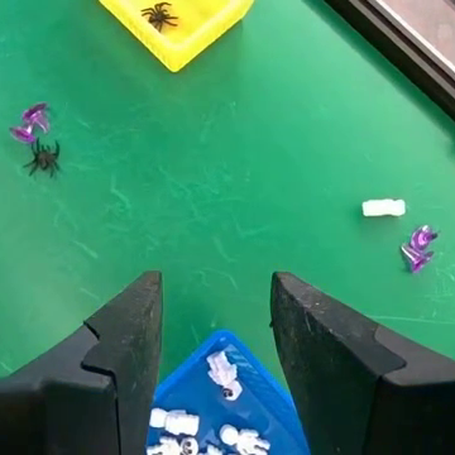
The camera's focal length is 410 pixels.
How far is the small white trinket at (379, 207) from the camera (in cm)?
33.2
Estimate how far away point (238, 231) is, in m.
0.33
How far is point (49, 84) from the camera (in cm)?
34.6
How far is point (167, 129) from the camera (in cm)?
34.3
